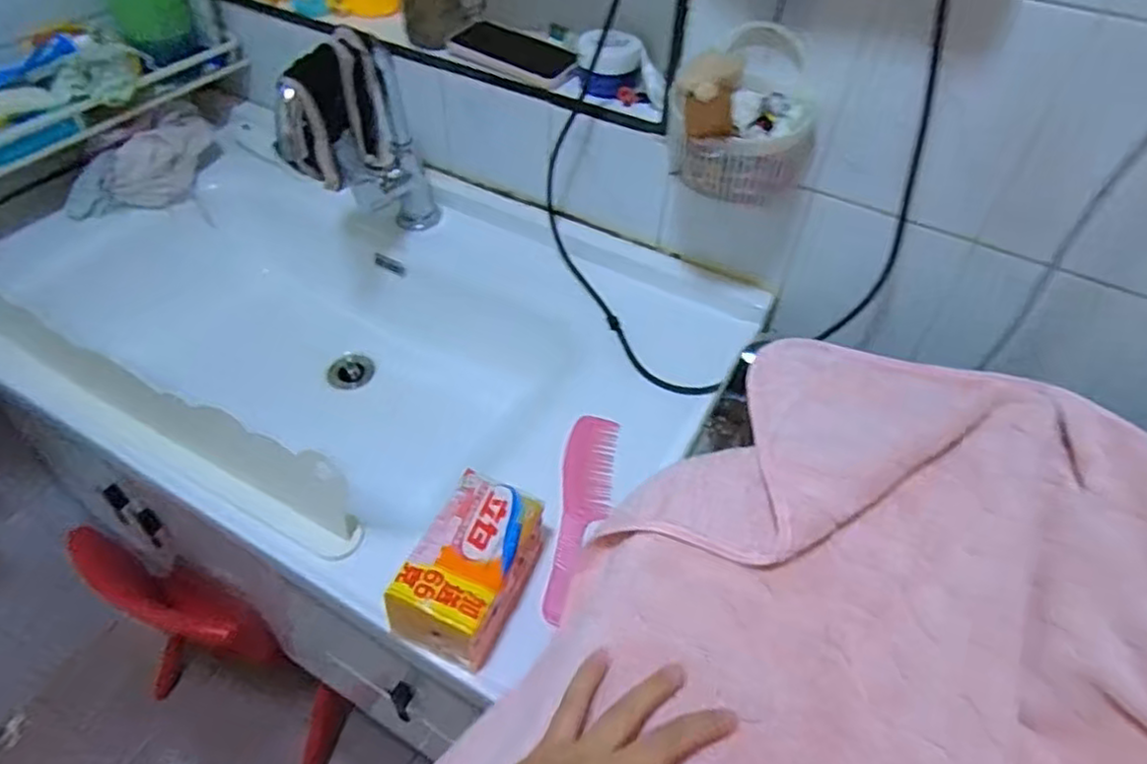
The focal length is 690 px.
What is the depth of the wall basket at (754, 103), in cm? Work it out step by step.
Endpoints: (747, 22), (746, 204)
True size ≈ 16.1 cm
Apparent size = √((747 − 746)² + (204 − 22)²) = 182 px
Distance = focal length × true size ÷ apparent size = 690 × 16.1 ÷ 182 = 61.0 cm
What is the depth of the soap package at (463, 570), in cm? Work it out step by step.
Endpoints: (512, 486), (423, 647)
True size ≈ 13.7 cm
Apparent size = √((512 − 423)² + (647 − 486)²) = 184 px
Distance = focal length × true size ÷ apparent size = 690 × 13.7 ÷ 184 = 51.4 cm
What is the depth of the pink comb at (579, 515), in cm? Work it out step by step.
Endpoints: (587, 416), (556, 625)
True size ≈ 18.4 cm
Apparent size = √((587 − 556)² + (625 − 416)²) = 211 px
Distance = focal length × true size ÷ apparent size = 690 × 18.4 ÷ 211 = 60.2 cm
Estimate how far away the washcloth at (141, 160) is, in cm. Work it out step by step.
Endpoints: (65, 214), (216, 130)
True size ≈ 21.7 cm
Apparent size = √((216 − 65)² + (214 − 130)²) = 173 px
Distance = focal length × true size ÷ apparent size = 690 × 21.7 ÷ 173 = 86.5 cm
